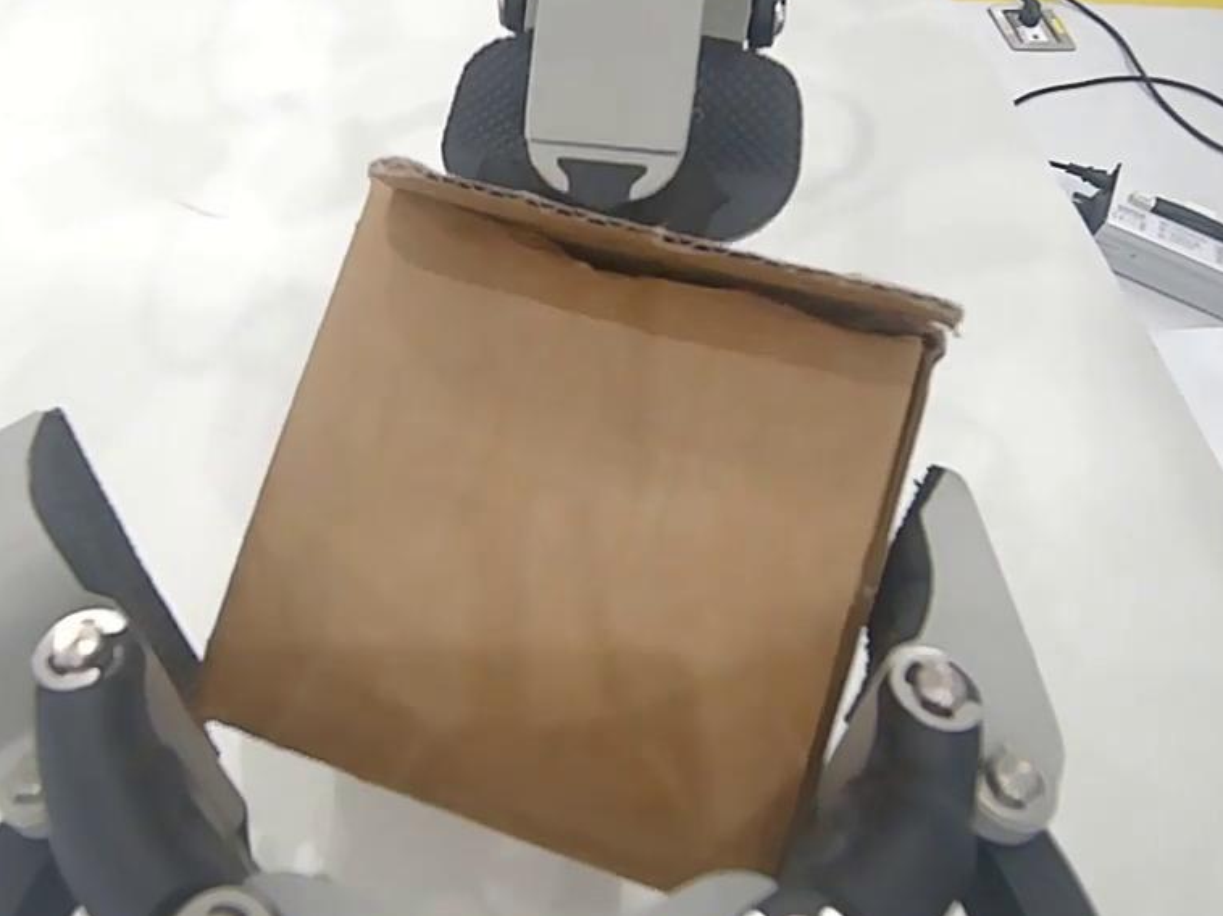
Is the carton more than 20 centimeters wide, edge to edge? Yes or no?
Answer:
No.
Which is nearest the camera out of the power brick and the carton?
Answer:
The carton.
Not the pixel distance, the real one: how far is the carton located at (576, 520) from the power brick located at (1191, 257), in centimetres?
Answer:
About 124.0 centimeters.
